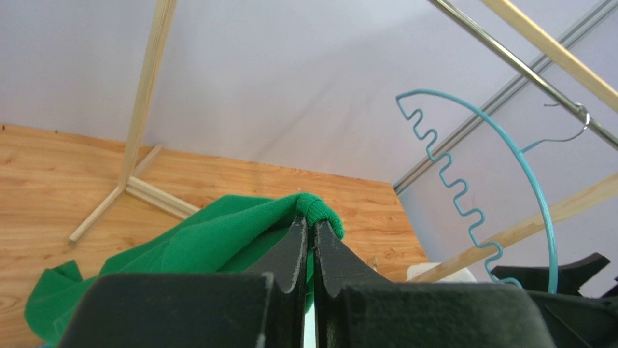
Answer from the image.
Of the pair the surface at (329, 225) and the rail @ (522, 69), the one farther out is the rail @ (522, 69).
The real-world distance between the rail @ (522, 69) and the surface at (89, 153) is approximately 0.739 metres.
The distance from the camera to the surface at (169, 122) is 0.669 metres.
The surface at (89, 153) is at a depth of 0.623 metres.
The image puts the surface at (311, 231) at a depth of 0.123 metres.
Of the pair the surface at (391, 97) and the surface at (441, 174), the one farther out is the surface at (441, 174).
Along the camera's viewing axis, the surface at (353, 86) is 0.726 metres out.
